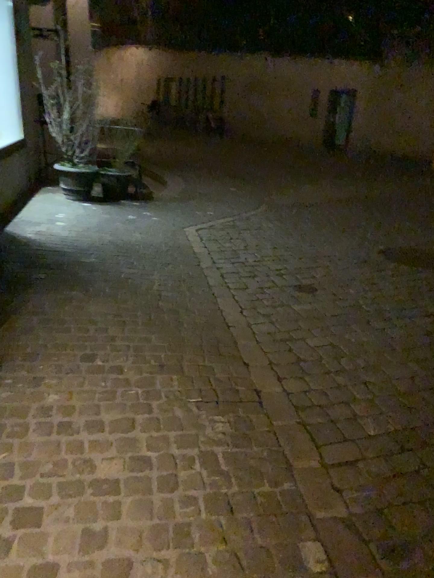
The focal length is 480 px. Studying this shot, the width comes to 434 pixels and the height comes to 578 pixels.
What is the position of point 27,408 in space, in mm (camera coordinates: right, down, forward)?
(-805, 538, 2035)

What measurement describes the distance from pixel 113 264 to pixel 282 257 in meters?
1.65

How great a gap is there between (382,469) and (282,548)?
0.61 m

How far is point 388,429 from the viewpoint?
2131mm

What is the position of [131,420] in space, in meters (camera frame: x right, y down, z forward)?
(-0.36, 0.59, 2.03)

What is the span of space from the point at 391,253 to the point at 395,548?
3.64 m

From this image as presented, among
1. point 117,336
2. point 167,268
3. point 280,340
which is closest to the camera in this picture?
point 117,336

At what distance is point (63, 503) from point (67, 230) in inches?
133

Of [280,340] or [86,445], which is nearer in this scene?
[86,445]

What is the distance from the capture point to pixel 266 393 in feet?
7.69

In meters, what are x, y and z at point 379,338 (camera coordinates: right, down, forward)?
(1.02, 0.35, 2.96)

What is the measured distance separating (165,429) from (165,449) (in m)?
0.13

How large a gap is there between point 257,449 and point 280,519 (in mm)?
352

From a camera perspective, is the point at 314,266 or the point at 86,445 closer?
the point at 86,445

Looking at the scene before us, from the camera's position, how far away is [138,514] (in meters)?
1.58

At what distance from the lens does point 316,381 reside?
248cm

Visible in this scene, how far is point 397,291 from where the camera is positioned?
3.73 meters

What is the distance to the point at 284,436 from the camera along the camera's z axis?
204 cm

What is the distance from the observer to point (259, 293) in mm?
3637

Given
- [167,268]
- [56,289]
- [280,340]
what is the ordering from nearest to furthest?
[280,340] < [56,289] < [167,268]

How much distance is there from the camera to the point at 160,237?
4832 millimetres

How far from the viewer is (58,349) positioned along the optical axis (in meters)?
2.51

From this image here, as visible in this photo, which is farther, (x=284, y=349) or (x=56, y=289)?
(x=56, y=289)
